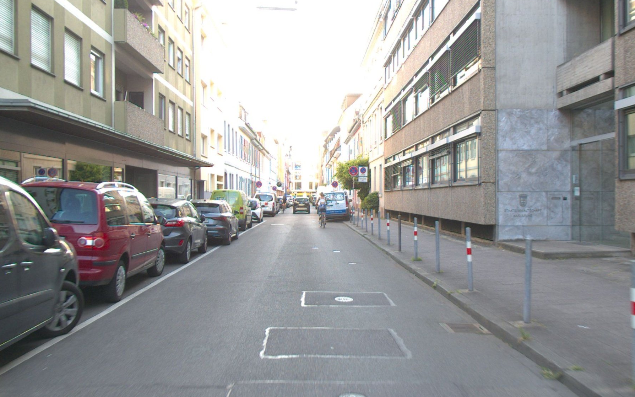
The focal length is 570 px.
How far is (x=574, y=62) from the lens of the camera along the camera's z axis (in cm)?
1473

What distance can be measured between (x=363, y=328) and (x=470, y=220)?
1120 cm

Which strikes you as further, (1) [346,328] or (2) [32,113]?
(2) [32,113]

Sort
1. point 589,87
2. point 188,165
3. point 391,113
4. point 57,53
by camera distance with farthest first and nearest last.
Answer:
point 391,113, point 188,165, point 57,53, point 589,87

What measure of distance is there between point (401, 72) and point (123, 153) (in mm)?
15676

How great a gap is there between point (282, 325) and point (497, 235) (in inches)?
411

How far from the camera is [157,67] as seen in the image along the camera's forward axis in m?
23.4

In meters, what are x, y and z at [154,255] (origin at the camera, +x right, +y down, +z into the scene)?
(-3.07, 1.03, 10.92)

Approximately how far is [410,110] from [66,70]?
656 inches

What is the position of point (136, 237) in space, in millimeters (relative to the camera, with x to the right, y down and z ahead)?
(-2938, 608, 9404)

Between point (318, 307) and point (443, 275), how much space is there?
3571 mm

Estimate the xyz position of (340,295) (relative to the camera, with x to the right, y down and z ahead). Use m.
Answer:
(0.37, 1.49, 9.27)

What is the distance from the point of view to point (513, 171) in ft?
51.6

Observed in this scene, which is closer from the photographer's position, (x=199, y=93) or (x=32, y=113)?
(x=32, y=113)

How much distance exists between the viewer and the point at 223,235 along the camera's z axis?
1839 centimetres

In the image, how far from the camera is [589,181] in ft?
51.6

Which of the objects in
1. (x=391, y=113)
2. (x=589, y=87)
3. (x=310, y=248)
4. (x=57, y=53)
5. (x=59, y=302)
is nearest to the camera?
(x=59, y=302)

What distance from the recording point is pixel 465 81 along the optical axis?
1780 centimetres

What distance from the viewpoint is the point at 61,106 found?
15.5m

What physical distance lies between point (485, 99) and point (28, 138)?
11.8 meters

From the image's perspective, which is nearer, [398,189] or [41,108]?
[41,108]

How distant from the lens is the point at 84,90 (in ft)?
55.9

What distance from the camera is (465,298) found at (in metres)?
8.53
